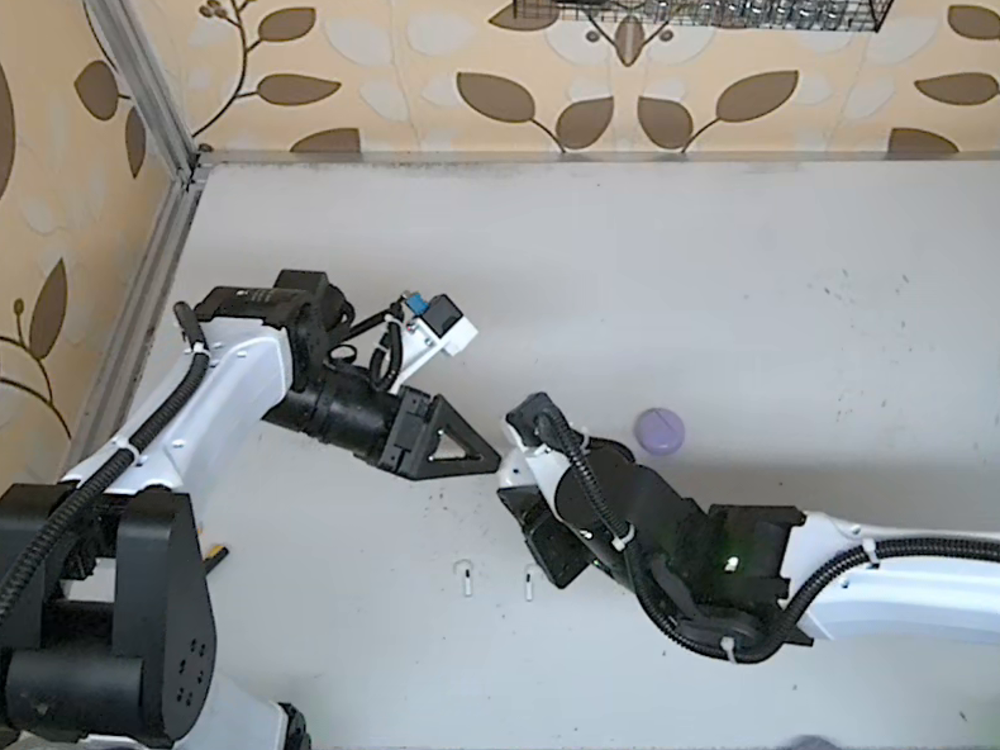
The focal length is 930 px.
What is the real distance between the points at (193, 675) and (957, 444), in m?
0.768
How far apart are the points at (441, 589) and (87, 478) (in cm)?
46.6
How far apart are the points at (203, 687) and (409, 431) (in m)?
0.250
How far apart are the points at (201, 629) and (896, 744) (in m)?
0.603
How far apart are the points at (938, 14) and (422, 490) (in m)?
0.795
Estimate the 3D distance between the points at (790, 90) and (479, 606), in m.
0.721
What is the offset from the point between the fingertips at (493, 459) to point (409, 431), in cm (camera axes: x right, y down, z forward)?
-5.8, -3.6, -6.9
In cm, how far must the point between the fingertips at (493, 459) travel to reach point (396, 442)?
10.5
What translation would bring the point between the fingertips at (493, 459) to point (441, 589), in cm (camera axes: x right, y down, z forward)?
-5.7, 14.5, 9.9
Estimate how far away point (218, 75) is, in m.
1.167
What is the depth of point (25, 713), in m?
0.450
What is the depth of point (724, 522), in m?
0.620
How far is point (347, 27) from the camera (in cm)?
111.0
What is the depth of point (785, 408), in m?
0.992
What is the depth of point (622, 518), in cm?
57.5
